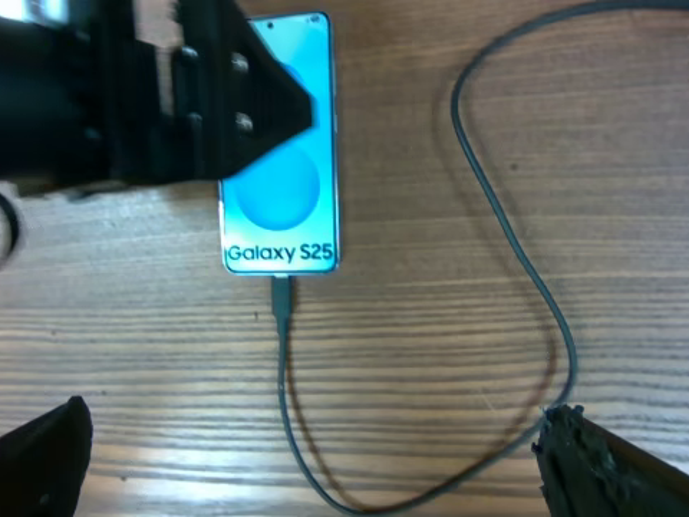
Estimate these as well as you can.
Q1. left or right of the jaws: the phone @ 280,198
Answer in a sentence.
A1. Pretty sure it's left.

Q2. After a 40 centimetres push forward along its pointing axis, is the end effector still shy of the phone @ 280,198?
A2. no

